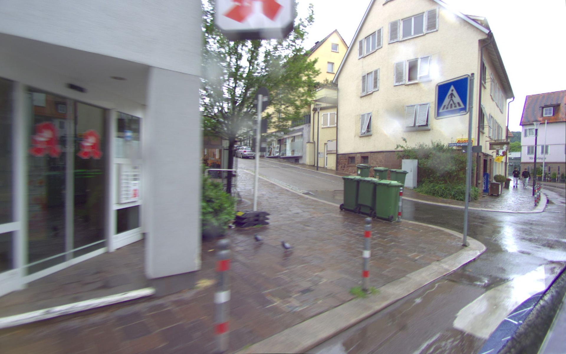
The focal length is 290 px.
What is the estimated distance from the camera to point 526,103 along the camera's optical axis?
46.0 meters

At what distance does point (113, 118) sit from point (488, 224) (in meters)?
9.38

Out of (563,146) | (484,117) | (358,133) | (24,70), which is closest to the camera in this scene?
(24,70)

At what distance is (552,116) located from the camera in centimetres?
4138

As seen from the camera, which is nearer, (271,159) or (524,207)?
(524,207)

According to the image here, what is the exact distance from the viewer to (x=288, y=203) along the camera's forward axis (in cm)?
955

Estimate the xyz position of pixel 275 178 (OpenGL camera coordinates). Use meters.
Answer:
(-0.22, -0.26, -16.79)

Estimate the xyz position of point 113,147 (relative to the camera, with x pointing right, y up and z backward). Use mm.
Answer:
(-2513, 380, -4430)

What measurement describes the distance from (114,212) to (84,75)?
6.34 feet

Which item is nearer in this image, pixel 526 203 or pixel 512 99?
pixel 526 203

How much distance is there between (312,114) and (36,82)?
25.7 meters

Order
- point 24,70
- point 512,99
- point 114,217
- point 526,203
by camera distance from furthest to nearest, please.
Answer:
point 512,99 → point 526,203 → point 114,217 → point 24,70

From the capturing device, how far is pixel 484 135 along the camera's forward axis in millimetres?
16916

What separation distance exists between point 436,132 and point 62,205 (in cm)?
1724

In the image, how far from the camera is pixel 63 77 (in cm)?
354

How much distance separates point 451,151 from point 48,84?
16784mm

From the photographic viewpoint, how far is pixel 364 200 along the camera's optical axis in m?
8.47

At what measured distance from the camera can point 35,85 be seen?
10.5ft

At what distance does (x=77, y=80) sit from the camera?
3.74m

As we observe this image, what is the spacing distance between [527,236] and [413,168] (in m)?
7.55

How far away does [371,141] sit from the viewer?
1954cm

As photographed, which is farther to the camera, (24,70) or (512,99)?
(512,99)

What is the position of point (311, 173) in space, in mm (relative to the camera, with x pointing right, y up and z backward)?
(2201, 18, -20033)
